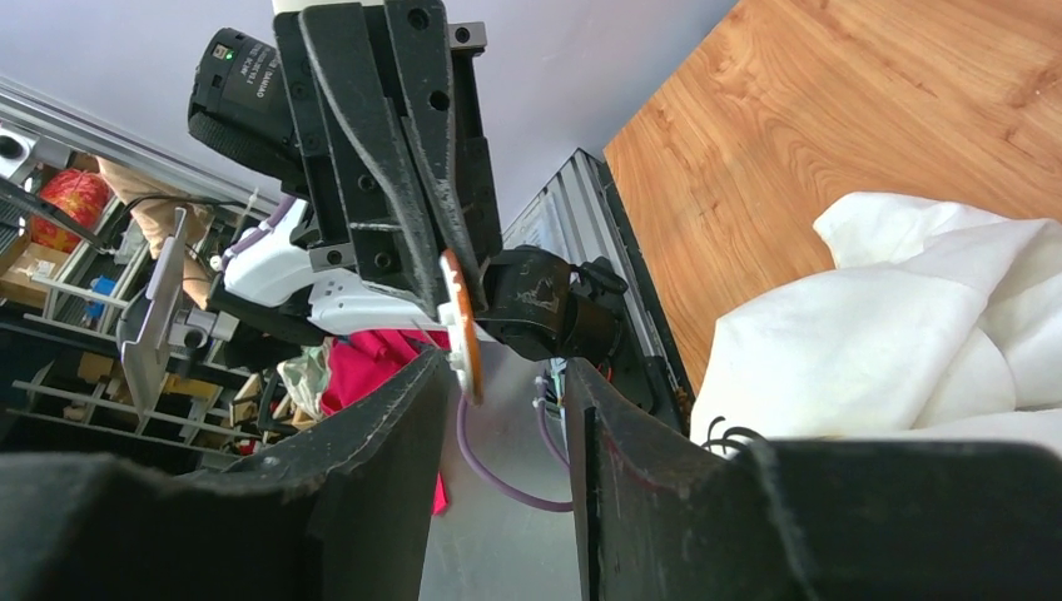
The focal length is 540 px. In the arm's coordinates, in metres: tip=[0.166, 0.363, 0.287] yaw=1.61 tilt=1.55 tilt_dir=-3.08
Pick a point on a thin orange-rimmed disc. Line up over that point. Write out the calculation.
Thin orange-rimmed disc: at (455, 313)
Where the gripper would land: (914, 527)
Gap right in the image ~ -0.003 m
Gap up in the image ~ 0.012 m
Image right, in the arm's axes = (cos(yaw), sin(yaw)) = (cos(1.61), sin(1.61)) = (-0.039, 0.999)
Image up, in the arm's axes = (-sin(yaw), cos(yaw)) = (-0.999, -0.039)
Move = gap right * image right + gap up * image up = -0.003 * (-0.039, 0.999) + 0.012 * (-0.999, -0.039) = (-0.012, -0.003) m
Goal = tip + move = (0.166, 0.363) + (-0.012, -0.003) = (0.154, 0.360) m
Length of the move = sqrt((-0.012)**2 + (-0.003)**2) = 0.012 m
Lined up before moving (within 0.02 m)? 0.012 < 0.02, so yes
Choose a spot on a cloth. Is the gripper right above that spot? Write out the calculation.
Cloth: at (901, 343)
Where the gripper would land: (914, 527)
Gap right in the image ~ 0.048 m (measured parallel to the ground, though from here the point appears left of the landing spot)
Gap up in the image ~ 0.061 m
Image right, in the arm's axes = (cos(yaw), sin(yaw)) = (cos(1.61), sin(1.61)) = (-0.039, 0.999)
Image up, in the arm's axes = (-sin(yaw), cos(yaw)) = (-0.999, -0.039)
Move = gap right * image right + gap up * image up = 0.048 * (-0.039, 0.999) + 0.061 * (-0.999, -0.039) = (-0.063, 0.046) m
Goal = tip + move = (0.166, 0.363) + (-0.063, 0.046) = (0.103, 0.409) m
Length of the move = sqrt((-0.063)**2 + 0.046**2) = 0.078 m
Lined up (within 0.02 m)? 0.078 >= 0.02, so no
